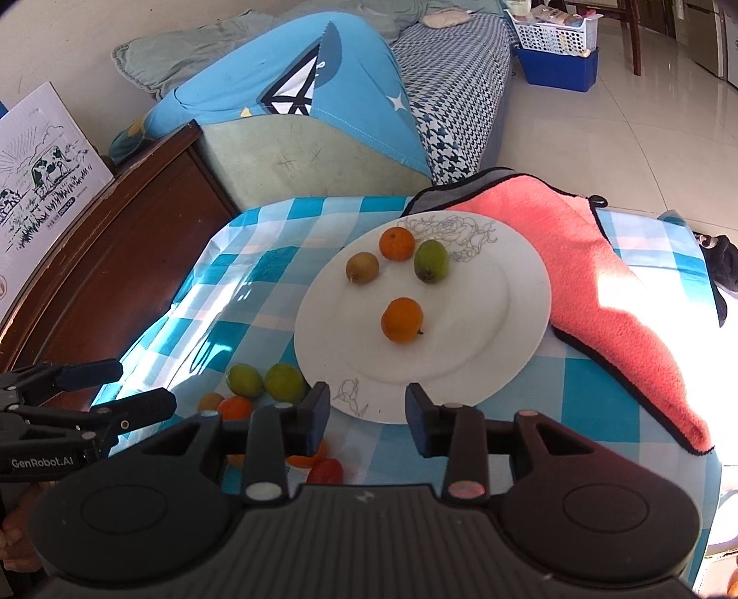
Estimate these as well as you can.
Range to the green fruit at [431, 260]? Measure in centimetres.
26 centimetres
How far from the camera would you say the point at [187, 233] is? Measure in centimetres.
45 centimetres
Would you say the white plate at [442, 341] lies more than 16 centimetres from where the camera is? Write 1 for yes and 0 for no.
1
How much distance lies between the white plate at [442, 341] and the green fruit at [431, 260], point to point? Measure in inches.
3 inches
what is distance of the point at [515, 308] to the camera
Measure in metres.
0.22 metres
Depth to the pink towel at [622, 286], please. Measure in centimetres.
18 centimetres
